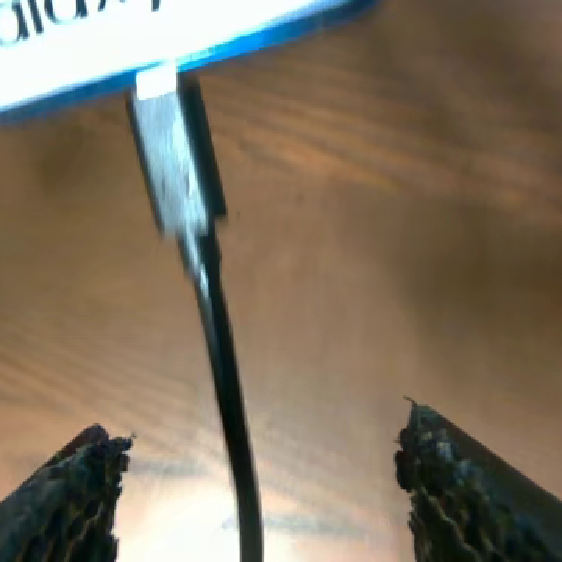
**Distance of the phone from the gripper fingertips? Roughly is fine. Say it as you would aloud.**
seventy-seven millimetres

